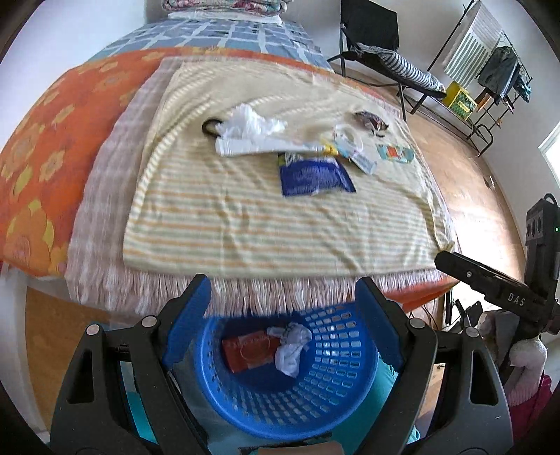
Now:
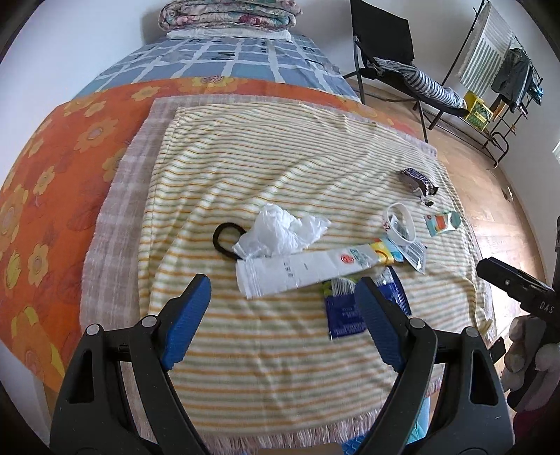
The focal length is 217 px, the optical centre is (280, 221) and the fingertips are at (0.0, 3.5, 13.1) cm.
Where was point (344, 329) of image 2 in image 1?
[294, 189]
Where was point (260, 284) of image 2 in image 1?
[231, 147]
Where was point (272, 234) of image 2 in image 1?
[243, 118]
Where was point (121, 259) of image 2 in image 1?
[131, 143]
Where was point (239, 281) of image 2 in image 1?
[216, 146]
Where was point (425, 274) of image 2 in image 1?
[373, 178]
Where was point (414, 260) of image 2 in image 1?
[362, 165]
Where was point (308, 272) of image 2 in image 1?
[266, 144]
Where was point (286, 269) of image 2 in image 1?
[251, 141]
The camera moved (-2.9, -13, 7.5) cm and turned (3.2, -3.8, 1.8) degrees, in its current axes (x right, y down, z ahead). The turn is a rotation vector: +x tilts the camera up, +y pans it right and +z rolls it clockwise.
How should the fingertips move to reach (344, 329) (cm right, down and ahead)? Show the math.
Same point in image 1: (294, 189)
Lens distortion: too large to triangulate
Depth ≈ 18.6 cm
Right of the camera ≈ 6.2 cm
Down from the camera ≈ 10.6 cm
From the fingertips = (right, down, depth) - fingertips = (6.2, 10.6, 18.6) - (0.0, 3.5, 13.1) = (6.2, 7.1, 5.5) cm
Would the fingertips close on that exact spot? no
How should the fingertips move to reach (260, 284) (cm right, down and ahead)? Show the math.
Same point in image 1: (231, 147)
Lens distortion: small
With the camera's turn undone = (231, 147) rotated by (-3.2, 3.8, -1.8) degrees = (245, 162)
Disparity in y = 162 - 284 = -122 px
Pixels from centre = 162 - 221 = -59 px
Depth = (focal length × move down - pixels from centre × move ahead) / disparity = (217 × (-13) - (-59) × 7.5) / (-122) = (-2821 - (-442.5)) / (-122) = -2378.5 / (-122) = 19.5 cm
Right of the camera ≈ -1.9 cm
Down from the camera ≈ 5.9 cm
From the fingertips = (right, down, depth) - fingertips = (-1.9, 5.9, 19.5) - (0.0, 3.5, 13.1) = (-1.9, 2.4, 6.4) cm
Would the fingertips close on that exact spot? no
